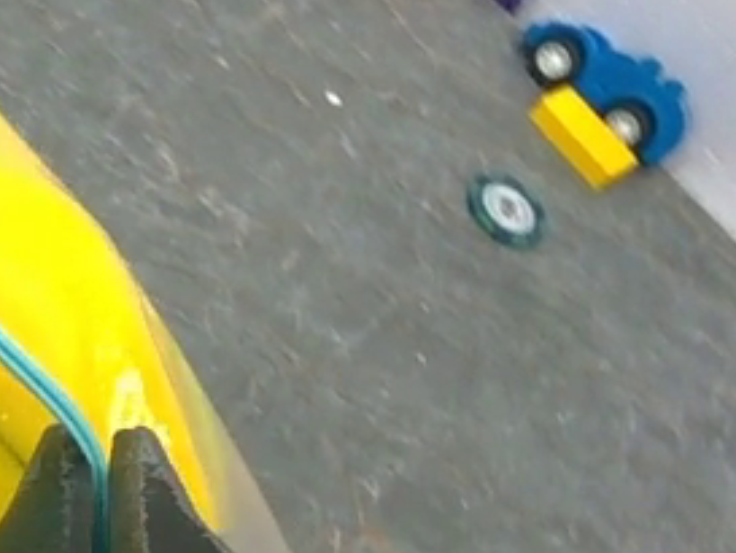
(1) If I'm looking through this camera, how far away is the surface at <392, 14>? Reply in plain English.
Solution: Its depth is about 60.5 centimetres.
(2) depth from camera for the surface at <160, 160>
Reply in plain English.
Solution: About 47.4 centimetres from the camera.
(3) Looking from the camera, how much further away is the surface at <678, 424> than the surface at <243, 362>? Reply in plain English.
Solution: The surface at <678, 424> is 9.6 centimetres farther back.
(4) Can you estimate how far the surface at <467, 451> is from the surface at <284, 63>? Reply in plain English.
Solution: Approximately 19.9 centimetres.
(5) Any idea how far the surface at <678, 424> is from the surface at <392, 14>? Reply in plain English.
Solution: Approximately 24.0 centimetres.
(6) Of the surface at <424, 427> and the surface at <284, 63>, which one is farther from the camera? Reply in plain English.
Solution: The surface at <284, 63> lies farther out.
